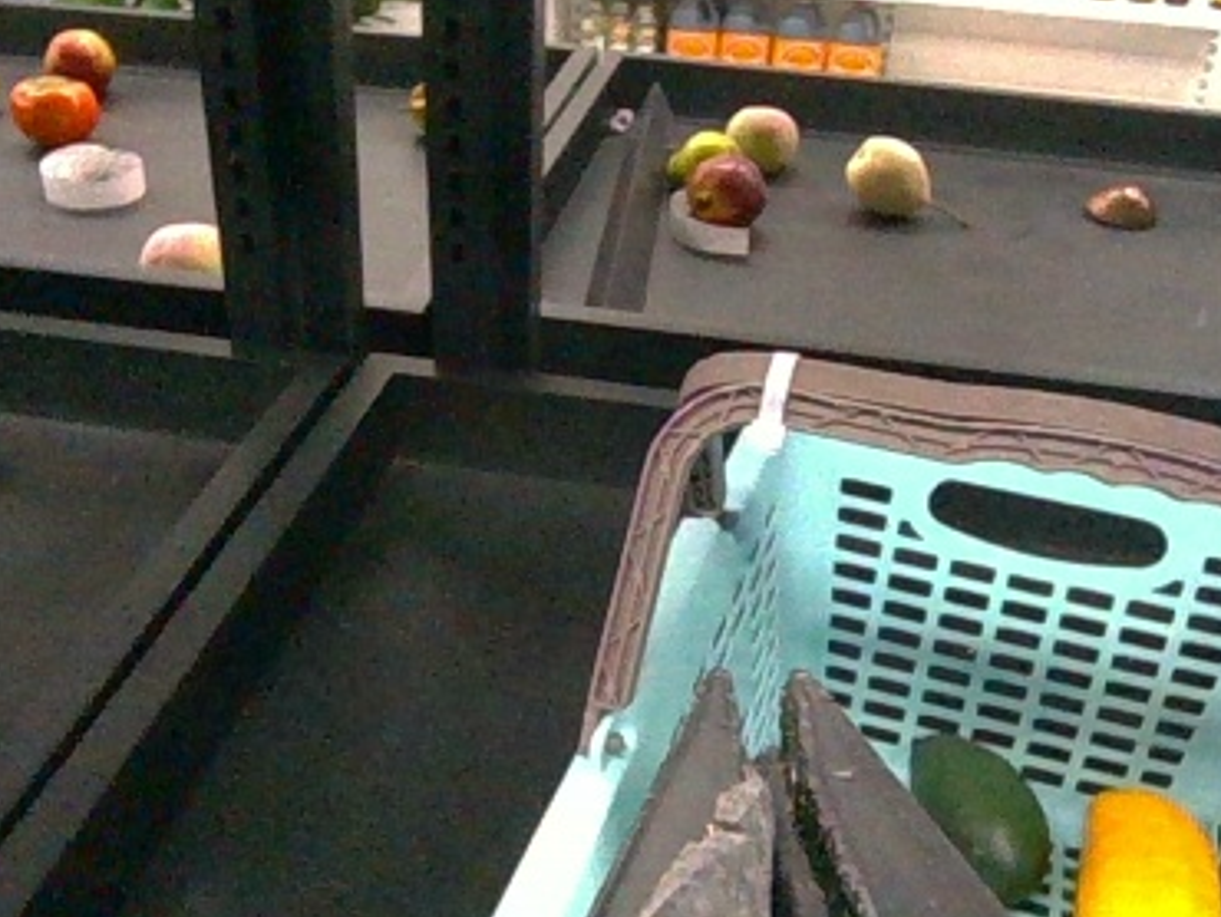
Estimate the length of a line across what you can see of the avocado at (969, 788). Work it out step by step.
True size ≈ 8.3 cm
Opposite edges: (928, 737), (1042, 878)
Size in pixels = √((1042 - 928)² + (878 - 737)²) = 181 px
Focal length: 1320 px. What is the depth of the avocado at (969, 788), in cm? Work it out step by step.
Distance from the camera = focal length · true size / size in pixels = 1320 · 8.3 / 181 = 60.5 cm
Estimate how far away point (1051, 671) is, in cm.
63.8
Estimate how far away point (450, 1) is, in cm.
81.0
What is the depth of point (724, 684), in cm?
9.5
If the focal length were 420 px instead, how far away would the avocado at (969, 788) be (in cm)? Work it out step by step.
Distance from the camera = focal length · true size / size in pixels = 420 · 8.3 / 181 = 19.3 cm
